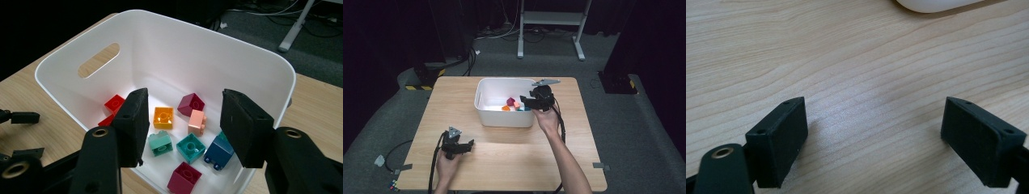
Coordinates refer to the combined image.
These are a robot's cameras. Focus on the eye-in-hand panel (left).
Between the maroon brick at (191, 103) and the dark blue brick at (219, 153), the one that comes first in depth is the dark blue brick.
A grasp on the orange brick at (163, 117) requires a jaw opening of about 3.2 centimetres.
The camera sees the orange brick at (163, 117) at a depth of 30.2 centimetres.
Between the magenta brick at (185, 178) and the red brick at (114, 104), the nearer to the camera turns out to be the magenta brick.
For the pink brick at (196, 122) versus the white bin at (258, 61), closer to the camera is the white bin.
